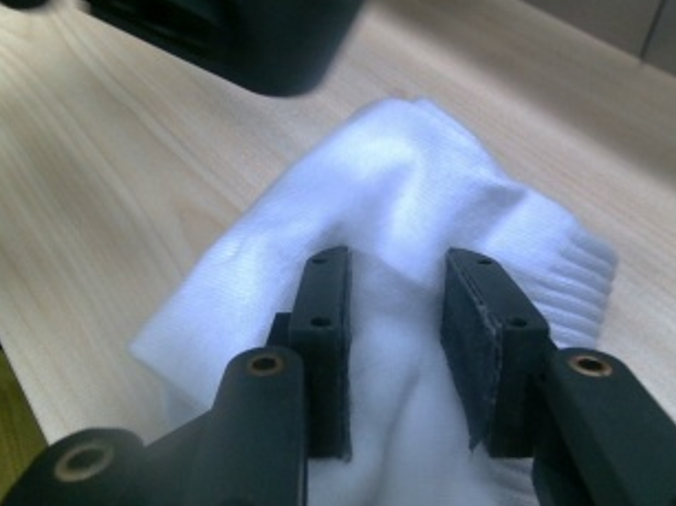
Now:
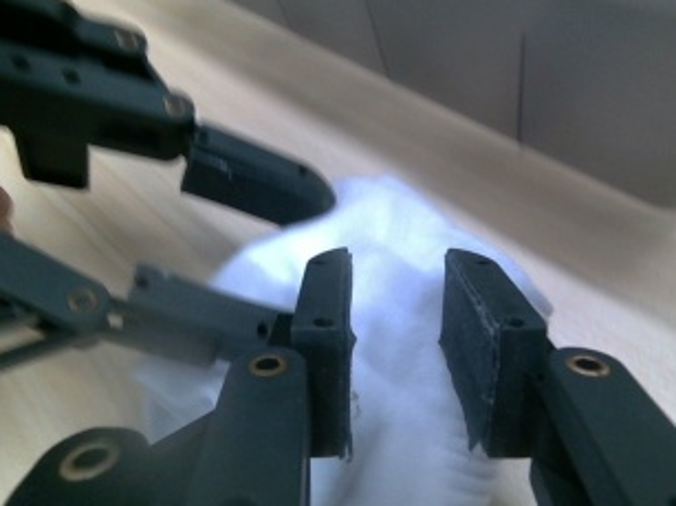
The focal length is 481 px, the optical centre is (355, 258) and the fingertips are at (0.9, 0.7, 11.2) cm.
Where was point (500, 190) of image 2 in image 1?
[613, 107]
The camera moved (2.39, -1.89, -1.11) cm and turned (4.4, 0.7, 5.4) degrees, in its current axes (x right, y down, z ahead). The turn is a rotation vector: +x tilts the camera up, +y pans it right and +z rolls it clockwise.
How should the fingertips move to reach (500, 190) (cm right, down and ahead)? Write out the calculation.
In image 1: (613, 107)
Lens distortion: small
Without the rotation = (613, 107) rotated by (-4.4, -0.7, -5.4) degrees = (587, 125)
Shift in x = 587 - 500 = 87 px
Pixels from centre = 587 - 355 = 232 px
Depth = (focal length × move right - pixels from centre × move ahead) / shift = (481 × 2.39 - 232 × (-1.11)) / 87 = (1149.59 - (-257.52)) / 87 = 1407.11 / 87 = 16.2 cm
Right of the camera = (x - centre x) × depth / focal length = (500 - 355) × 16.2 / 481 = 4.9 cm
Down from the camera = (y - centre y) × depth / focal length = (190 - 258) × 16.2 / 481 = -2.3 cm
From the fingertips = (right, down, depth) - fingertips = (4.9, -2.3, 16.2) - (0.9, 0.7, 11.2) = (4.0, -3.0, 5.0) cm
Would the fingertips close on that exact spot? no
